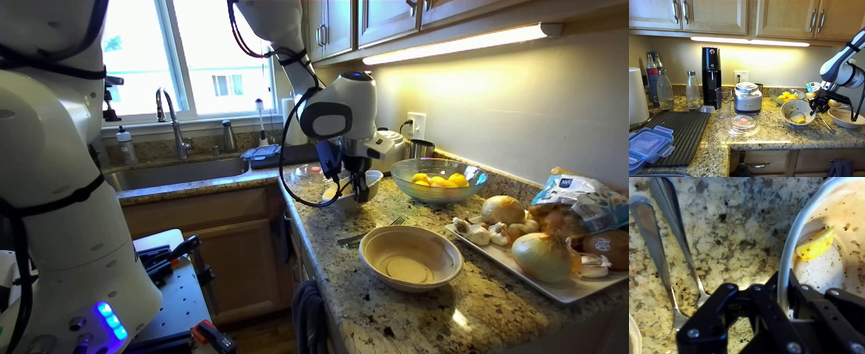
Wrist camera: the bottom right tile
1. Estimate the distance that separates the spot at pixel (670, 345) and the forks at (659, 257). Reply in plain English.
The 3D distance between the spot at pixel (670, 345) and the forks at (659, 257) comes to 5.7 in.
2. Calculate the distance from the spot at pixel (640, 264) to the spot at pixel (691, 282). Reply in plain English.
The segment joining the spot at pixel (640, 264) and the spot at pixel (691, 282) has a length of 2.3 in.
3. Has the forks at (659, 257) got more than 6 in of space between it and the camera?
yes
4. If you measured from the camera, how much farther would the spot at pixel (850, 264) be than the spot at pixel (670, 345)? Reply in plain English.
Taking the spot at pixel (670, 345) as the reference, the spot at pixel (850, 264) is farther away by 6.5 in.
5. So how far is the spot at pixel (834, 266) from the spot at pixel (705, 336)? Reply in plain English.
The spot at pixel (705, 336) lies at a distance from the spot at pixel (834, 266) of about 8.4 in.
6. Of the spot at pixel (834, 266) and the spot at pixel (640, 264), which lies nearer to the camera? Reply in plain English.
Between the spot at pixel (834, 266) and the spot at pixel (640, 264), the one that comes first in depth is the spot at pixel (640, 264).
